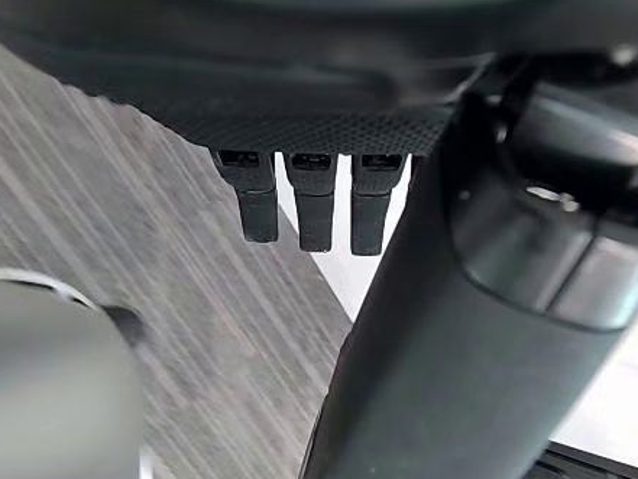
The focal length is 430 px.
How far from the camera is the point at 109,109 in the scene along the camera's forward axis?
1.995 ft

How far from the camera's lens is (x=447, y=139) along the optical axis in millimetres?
52

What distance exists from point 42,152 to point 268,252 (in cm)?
30.7

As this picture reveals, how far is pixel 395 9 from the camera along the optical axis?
0.043 metres

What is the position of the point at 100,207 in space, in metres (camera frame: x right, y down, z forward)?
(-0.282, -0.040, 0.588)

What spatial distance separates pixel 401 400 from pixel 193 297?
1.938 ft

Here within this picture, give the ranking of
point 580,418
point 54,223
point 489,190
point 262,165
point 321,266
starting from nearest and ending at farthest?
point 489,190 → point 262,165 → point 580,418 → point 54,223 → point 321,266

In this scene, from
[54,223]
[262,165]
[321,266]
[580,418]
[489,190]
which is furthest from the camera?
[321,266]

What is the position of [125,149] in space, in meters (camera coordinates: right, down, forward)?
(-0.256, -0.117, 0.609)

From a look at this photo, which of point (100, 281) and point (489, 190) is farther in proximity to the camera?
point (100, 281)

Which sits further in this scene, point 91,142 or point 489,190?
point 91,142

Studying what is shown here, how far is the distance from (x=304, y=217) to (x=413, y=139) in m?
0.089

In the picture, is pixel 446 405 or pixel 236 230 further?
pixel 236 230

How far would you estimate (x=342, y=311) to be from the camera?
2.262 feet

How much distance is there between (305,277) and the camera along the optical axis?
67.6 centimetres

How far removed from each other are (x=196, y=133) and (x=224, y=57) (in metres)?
0.043

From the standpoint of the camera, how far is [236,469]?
0.601 metres

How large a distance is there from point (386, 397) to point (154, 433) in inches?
24.10

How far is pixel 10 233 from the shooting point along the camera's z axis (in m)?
0.550

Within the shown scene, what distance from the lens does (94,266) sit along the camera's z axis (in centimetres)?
57.5

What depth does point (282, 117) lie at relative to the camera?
0.080 m

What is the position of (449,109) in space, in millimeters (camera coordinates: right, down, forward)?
(21, -21, 70)

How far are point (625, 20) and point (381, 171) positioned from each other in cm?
8.5
